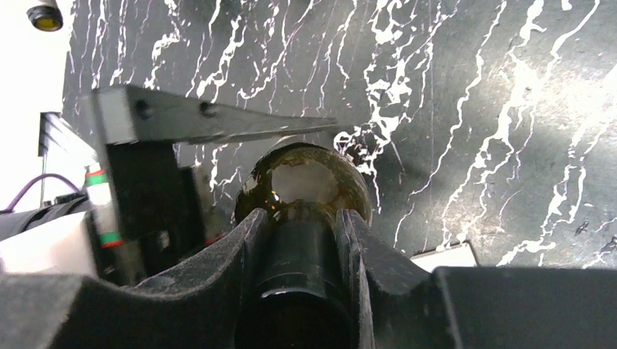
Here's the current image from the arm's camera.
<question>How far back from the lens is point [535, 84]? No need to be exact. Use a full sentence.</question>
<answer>Point [535, 84] lies at roughly 11 in from the camera.</answer>
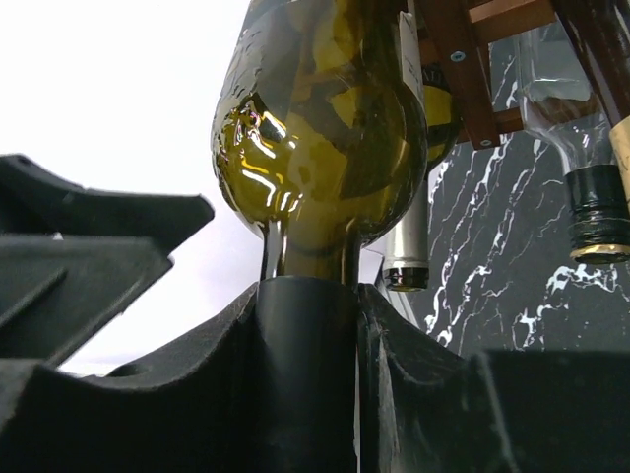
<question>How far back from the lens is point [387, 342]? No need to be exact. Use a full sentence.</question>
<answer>Point [387, 342] lies at roughly 3 in from the camera.</answer>
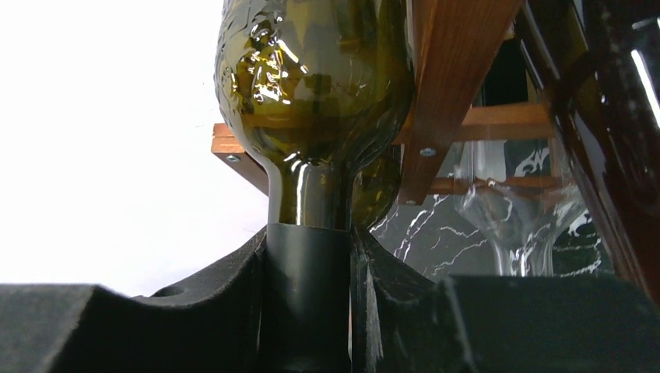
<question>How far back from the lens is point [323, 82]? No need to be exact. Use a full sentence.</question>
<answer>Point [323, 82] lies at roughly 4 in from the camera.</answer>
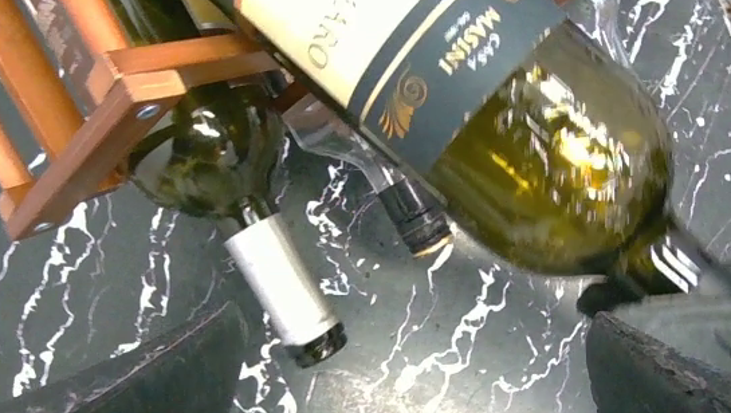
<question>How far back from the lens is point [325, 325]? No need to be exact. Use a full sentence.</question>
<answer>Point [325, 325] lies at roughly 10 in from the camera.</answer>
